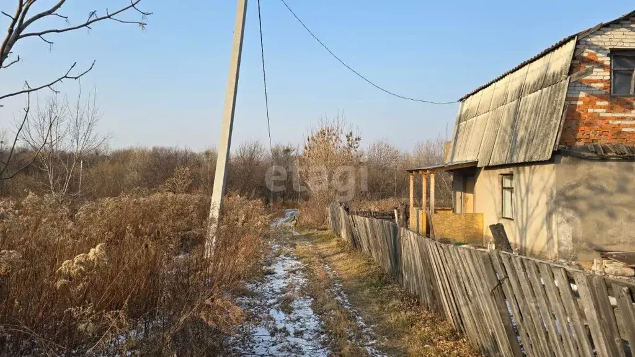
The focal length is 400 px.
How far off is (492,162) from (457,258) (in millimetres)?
8374

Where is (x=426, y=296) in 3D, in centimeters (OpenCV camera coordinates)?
(166, 180, 607)

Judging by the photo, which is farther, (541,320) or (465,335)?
(465,335)

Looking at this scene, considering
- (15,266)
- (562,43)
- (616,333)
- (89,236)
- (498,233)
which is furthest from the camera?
(562,43)

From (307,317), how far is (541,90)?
8644mm

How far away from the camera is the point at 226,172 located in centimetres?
732

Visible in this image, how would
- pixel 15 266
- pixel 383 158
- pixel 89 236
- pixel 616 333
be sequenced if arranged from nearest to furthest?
pixel 616 333 < pixel 15 266 < pixel 89 236 < pixel 383 158

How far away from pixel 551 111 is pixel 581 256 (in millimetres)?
3487

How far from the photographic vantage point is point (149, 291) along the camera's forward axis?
4.00 m

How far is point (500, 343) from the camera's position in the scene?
4.01m

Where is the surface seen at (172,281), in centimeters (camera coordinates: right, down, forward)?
(-153, 108, 419)

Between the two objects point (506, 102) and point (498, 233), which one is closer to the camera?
point (498, 233)

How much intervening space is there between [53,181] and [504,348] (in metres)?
12.1

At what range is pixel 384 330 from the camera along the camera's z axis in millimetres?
5469

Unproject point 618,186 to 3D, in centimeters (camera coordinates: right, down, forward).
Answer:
(699, 18, 923)

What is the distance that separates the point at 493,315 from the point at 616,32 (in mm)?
9346

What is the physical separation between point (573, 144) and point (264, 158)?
38.0 m

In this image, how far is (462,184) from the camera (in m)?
15.5

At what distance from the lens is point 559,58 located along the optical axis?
9.91m

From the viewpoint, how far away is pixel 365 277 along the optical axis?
28.1 feet

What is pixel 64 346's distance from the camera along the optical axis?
2.87 metres

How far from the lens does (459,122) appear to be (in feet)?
55.1
